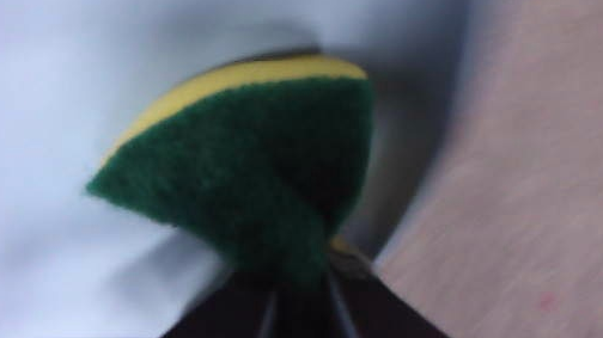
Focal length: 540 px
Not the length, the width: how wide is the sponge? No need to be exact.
roughly 7 cm

